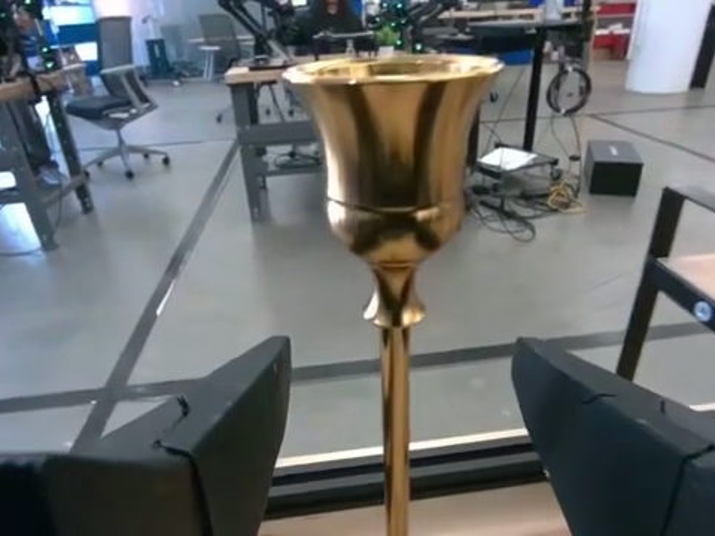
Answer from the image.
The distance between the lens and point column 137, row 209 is 3.15 m.
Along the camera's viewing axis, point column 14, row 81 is 2.61 m out.
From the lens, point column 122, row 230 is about 2.86 m away.
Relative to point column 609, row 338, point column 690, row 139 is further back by 2.11 m.
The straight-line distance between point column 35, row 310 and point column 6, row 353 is 0.32 m.
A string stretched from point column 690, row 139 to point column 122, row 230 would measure 4.29 m.
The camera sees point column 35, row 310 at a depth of 2.12 m.
